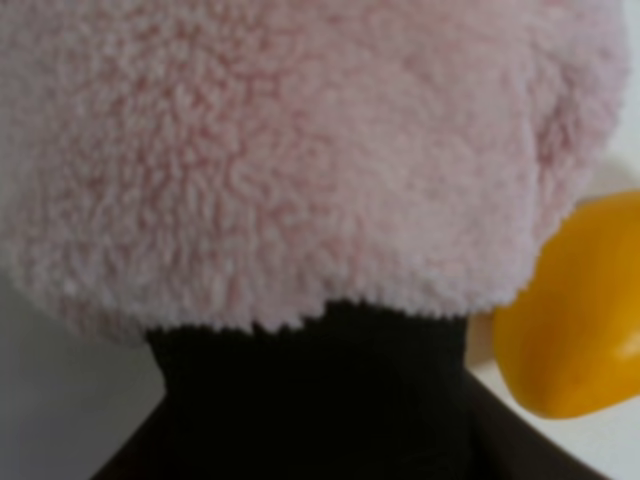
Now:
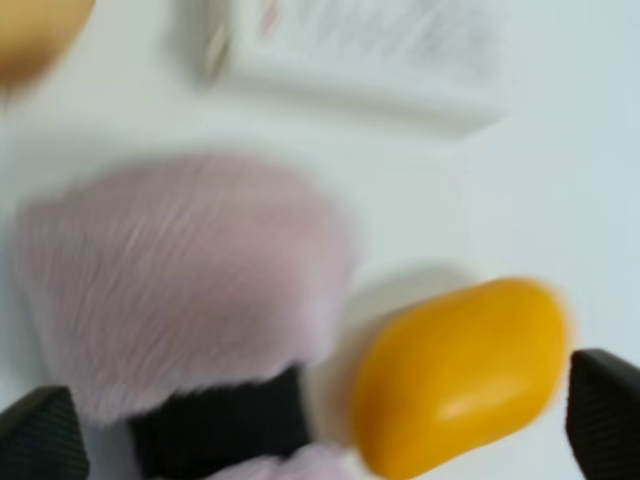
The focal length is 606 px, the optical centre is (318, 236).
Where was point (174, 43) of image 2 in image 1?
out of view
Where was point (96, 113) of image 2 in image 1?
out of view
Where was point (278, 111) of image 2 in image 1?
out of view
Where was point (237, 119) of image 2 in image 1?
out of view
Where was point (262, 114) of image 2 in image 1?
out of view
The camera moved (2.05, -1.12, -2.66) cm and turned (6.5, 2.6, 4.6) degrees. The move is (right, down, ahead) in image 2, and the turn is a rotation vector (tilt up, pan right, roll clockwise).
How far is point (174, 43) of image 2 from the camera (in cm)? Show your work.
In image 1: out of view, so can't triangulate
Depth ~ 18.2 cm
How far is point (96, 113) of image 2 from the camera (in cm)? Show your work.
In image 1: out of view, so can't triangulate
Depth ~ 16.7 cm
